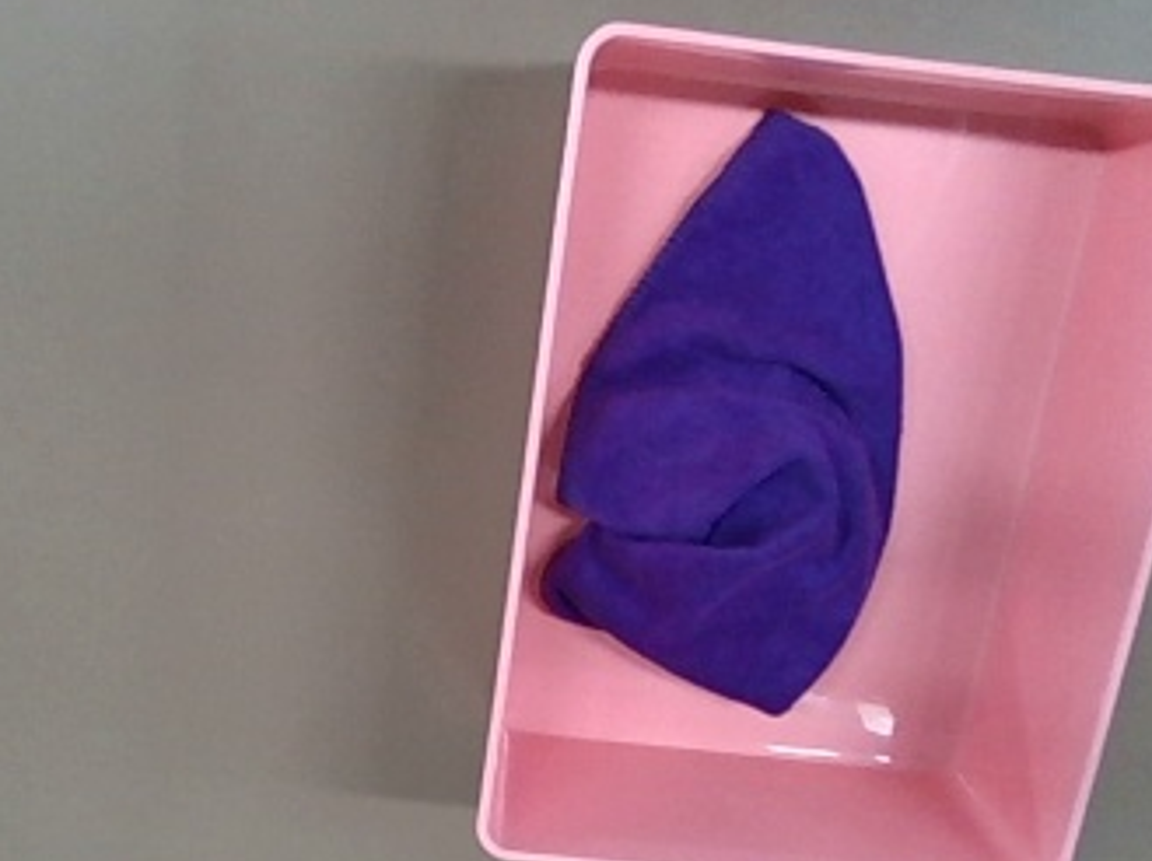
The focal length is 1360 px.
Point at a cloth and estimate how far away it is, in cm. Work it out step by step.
Location: (737, 421)
Edges: (658, 662), (843, 155)
Size in the image = √((843 - 658)² + (662 - 155)²) = 540 px
True size ≈ 22.6 cm
Depth = focal length · true size / size in the image = 1360 · 22.6 / 540 = 56.9 cm
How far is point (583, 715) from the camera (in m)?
0.638
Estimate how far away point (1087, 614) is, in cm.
54.0
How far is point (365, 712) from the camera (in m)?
0.640
